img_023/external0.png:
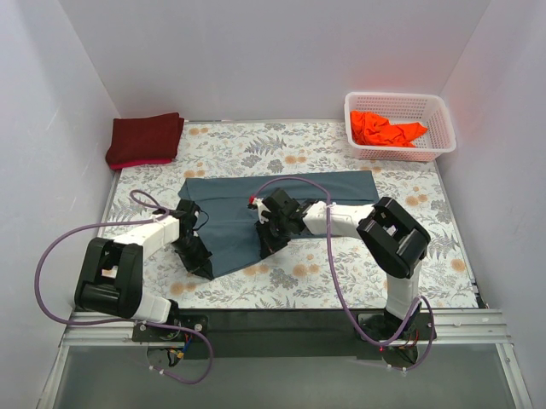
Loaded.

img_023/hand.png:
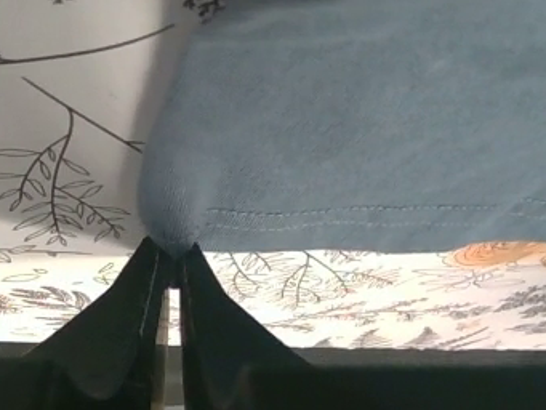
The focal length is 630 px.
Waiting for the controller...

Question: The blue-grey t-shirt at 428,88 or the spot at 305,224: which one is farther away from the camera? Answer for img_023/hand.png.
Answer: The spot at 305,224

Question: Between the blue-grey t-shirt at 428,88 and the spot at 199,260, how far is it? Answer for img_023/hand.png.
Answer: ~5.2cm

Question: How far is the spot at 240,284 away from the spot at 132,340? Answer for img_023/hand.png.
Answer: ~10.3cm

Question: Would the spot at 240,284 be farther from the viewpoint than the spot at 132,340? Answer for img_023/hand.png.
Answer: Yes

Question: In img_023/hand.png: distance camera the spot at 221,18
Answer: ~8.2cm

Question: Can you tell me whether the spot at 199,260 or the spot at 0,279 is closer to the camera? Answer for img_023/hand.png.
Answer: The spot at 199,260

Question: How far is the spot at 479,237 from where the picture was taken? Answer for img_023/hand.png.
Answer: ~17.9cm

